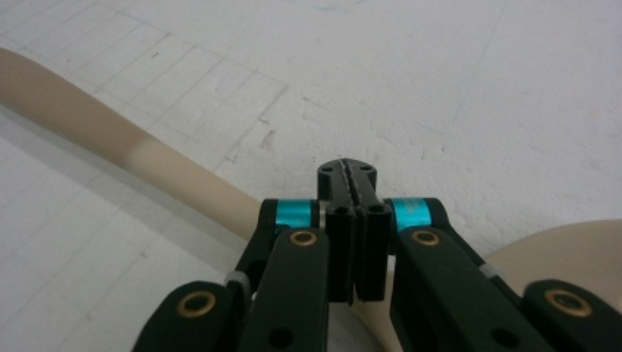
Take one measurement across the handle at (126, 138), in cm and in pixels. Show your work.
True span ≈ 1.8 cm
Endpoints: (114, 161), (135, 124)
Apparent span = sqrt((135 - 114)^2 + (161 - 124)^2) = 43 px
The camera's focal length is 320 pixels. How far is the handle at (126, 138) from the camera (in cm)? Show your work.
Distance = focal length * true span / apparent span = 320 * 1.8 / 43 = 13.4 cm
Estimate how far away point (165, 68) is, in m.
0.161
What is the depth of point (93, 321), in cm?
10.2
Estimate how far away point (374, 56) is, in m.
0.165
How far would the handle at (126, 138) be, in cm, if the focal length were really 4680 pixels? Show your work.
Distance = focal length * true span / apparent span = 4680 * 1.8 / 43 = 195.9 cm
